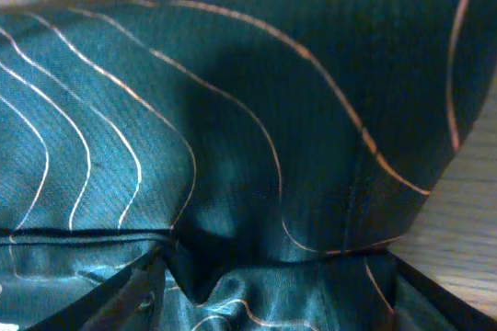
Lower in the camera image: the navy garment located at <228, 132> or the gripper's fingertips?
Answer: In the camera image, the gripper's fingertips appear lower than the navy garment located at <228, 132>.
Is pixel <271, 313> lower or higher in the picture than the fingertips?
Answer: Pixel <271, 313> is lower in the picture.
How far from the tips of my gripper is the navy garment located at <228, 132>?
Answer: I estimate 5 centimeters.
